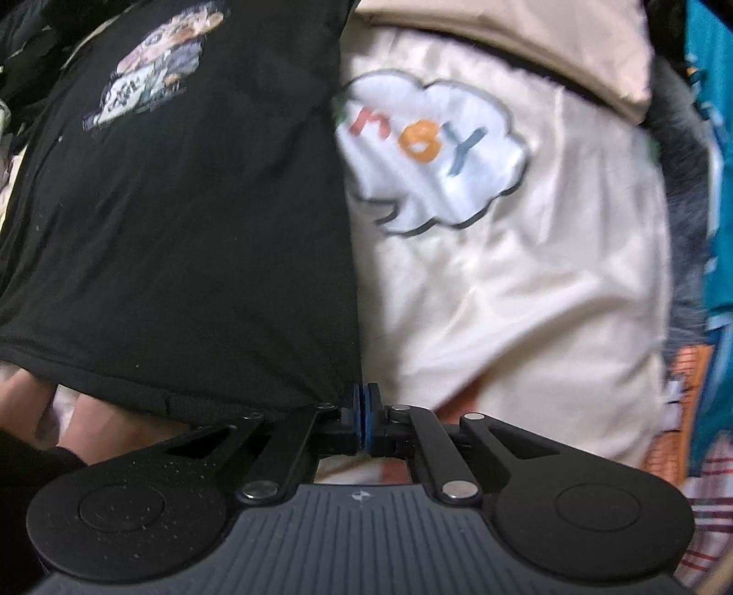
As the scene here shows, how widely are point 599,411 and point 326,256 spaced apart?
0.18 meters

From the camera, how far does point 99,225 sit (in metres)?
0.21

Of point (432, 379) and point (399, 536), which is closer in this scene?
point (399, 536)

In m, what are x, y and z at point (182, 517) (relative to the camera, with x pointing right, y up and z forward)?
(-0.030, -0.035, 0.044)

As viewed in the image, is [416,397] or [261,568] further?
[416,397]

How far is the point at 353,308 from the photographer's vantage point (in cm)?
18.5

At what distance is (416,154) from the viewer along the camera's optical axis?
0.641 feet

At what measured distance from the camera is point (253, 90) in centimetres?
21.4

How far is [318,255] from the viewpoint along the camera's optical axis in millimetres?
192

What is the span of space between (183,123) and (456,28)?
0.23 m

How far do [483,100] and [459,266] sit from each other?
0.12 meters

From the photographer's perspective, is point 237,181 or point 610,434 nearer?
point 610,434

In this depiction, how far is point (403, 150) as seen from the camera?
0.20 metres

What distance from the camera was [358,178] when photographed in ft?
0.66

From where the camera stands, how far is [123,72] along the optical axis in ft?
0.86

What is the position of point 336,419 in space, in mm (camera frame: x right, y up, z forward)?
(-8, -34, 101)

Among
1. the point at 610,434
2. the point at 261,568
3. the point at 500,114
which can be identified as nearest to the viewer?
the point at 261,568

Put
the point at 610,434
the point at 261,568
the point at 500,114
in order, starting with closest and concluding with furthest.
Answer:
the point at 261,568 < the point at 610,434 < the point at 500,114

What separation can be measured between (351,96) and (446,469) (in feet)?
0.78

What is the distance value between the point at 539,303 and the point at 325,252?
0.404 feet

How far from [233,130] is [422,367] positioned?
20.6 centimetres

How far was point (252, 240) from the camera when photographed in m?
0.20

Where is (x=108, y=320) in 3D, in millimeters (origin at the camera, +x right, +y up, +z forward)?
(-180, -8, 194)
